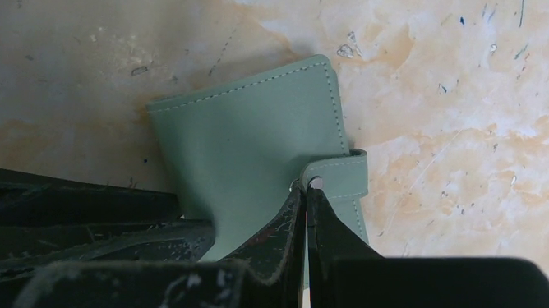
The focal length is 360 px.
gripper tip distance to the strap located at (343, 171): 0.02 m.
